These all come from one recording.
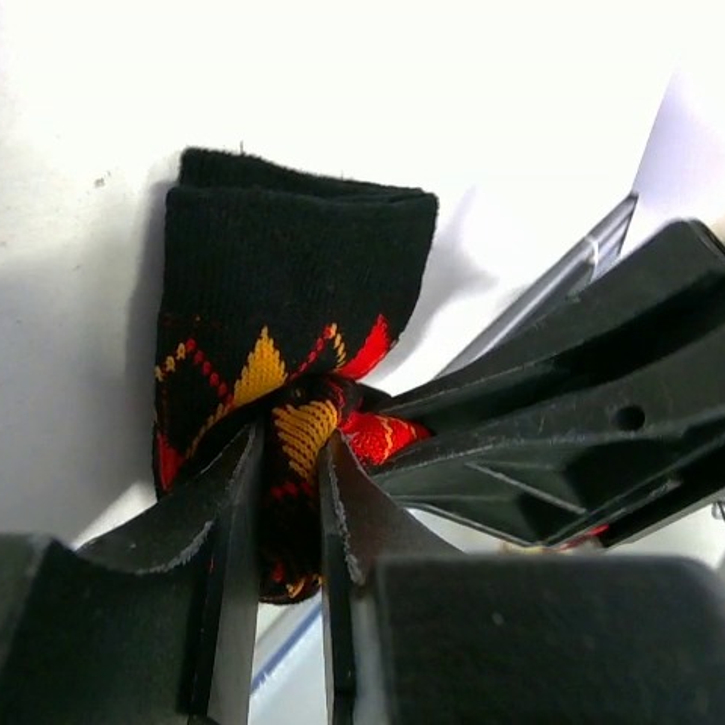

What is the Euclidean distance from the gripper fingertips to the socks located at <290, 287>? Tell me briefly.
3.8 cm from the fingertips.
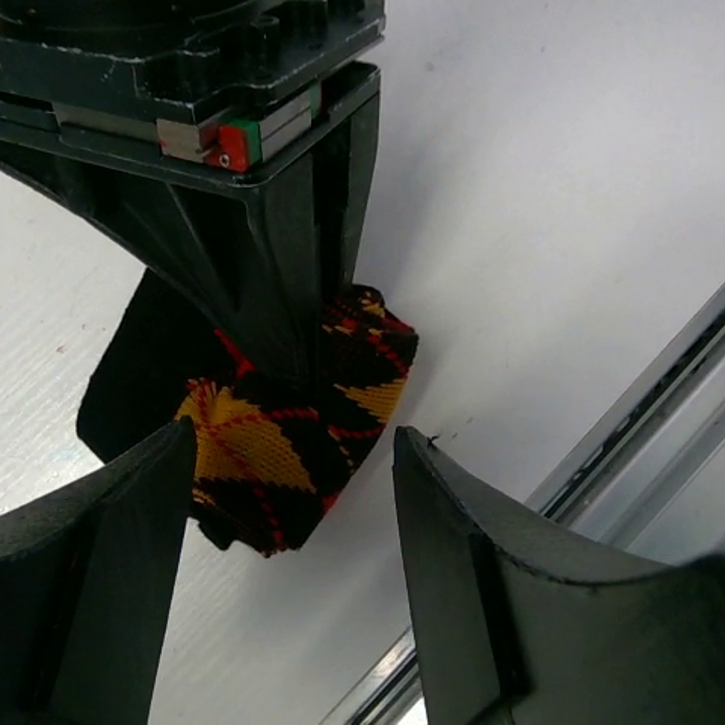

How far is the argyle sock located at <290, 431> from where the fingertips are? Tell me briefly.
2.9 cm away.
